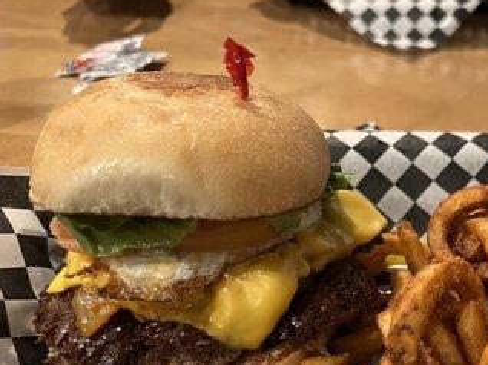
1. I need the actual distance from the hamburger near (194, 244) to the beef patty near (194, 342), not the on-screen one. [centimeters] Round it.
Roughly 3 cm.
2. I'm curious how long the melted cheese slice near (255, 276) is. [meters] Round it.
Roughly 0.12 m.
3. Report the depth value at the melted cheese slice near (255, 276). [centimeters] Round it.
Roughly 43 cm.
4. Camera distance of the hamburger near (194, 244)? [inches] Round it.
Roughly 17 in.
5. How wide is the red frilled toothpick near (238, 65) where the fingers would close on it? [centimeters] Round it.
Roughly 1 cm.
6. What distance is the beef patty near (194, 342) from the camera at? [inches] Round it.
Roughly 17 in.
